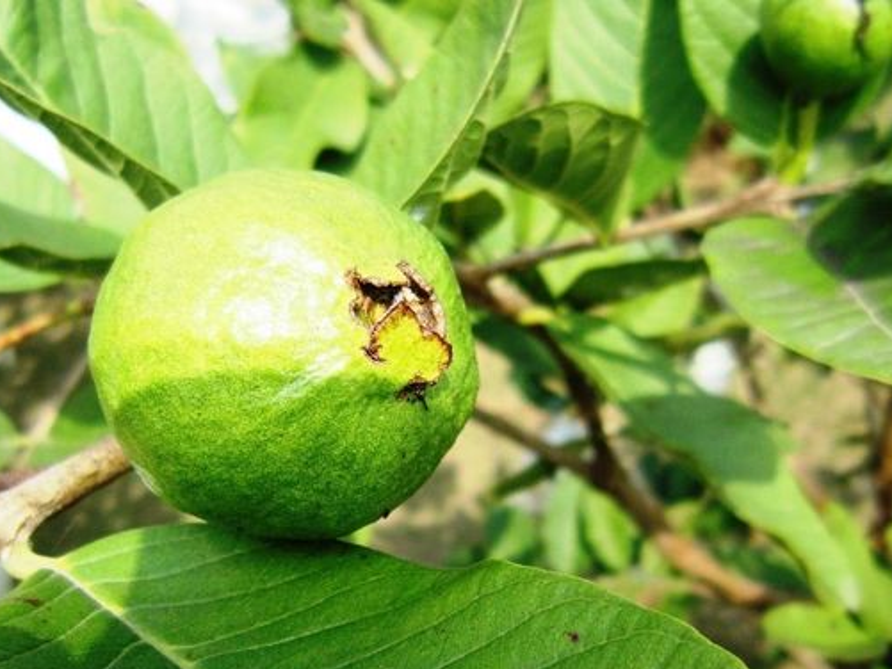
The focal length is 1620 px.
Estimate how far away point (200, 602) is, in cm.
29.0
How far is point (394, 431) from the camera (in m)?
0.281
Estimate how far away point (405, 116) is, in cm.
33.6
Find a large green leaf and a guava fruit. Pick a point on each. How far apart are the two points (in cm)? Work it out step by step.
Large green leaf: at (882, 289), depth ≈ 34.0 cm
Guava fruit: at (282, 354), depth ≈ 27.3 cm
Offset across the image ≈ 11.8 cm
Depth offset = 34.0 − 27.3 = 6.7 cm
Total distance = √(offset across the image² + depth offset²) = √(11.8² + 6.7²) = 13.6 cm
